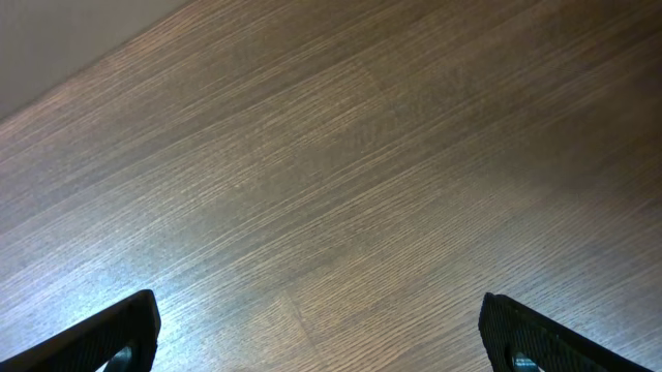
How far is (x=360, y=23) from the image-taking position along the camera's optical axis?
1.054 ft

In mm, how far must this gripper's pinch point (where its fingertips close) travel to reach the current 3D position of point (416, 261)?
221

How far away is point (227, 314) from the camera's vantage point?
0.990 ft

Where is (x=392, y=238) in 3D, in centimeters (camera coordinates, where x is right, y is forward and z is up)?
(5.8, 30.1, -4.8)

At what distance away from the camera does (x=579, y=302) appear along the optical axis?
11.34 inches

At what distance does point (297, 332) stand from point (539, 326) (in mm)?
258

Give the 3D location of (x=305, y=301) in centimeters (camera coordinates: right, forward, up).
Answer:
(-2.0, 30.0, -10.4)

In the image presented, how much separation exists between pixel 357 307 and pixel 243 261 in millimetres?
110

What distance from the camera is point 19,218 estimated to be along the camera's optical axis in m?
0.318

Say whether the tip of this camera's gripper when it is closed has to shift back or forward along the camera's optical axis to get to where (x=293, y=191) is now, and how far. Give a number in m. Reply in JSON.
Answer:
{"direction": "forward", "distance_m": 0.214}

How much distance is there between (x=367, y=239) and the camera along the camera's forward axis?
302 millimetres

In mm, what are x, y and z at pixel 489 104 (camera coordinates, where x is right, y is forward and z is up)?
(149, 308, 74)

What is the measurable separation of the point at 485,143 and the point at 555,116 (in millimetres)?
69

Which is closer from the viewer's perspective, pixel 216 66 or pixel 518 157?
pixel 518 157

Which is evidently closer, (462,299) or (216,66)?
(462,299)

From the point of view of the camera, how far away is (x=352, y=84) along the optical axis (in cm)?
31.6

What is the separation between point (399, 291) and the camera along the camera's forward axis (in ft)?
0.972

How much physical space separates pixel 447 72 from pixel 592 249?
203 mm

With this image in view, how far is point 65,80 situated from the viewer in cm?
32.8

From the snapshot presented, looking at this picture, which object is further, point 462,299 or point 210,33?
point 210,33

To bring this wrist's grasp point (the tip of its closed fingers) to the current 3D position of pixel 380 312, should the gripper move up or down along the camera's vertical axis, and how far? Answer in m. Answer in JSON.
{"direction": "down", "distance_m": 0.078}

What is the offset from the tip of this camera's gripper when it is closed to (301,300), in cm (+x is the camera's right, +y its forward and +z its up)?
(-2.3, 20.5, -6.9)

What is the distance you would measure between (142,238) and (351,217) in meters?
0.196

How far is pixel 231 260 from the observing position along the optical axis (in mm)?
306

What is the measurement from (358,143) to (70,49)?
0.979 feet
